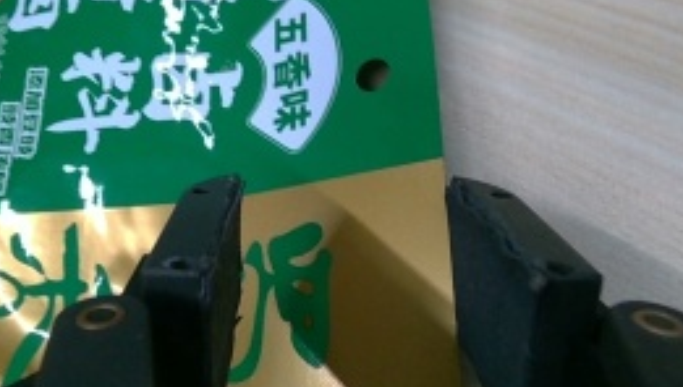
Along the viewing direction, how far away is the pouch seen at (349, 296)? Answer in cm.
11.9 cm
What's the depth to the surface at (333, 385)? Answer in cm.
11.4 cm
I wonder if the surface at (553, 260) is further away from the camera than the surface at (297, 210). Return a boolean.
false
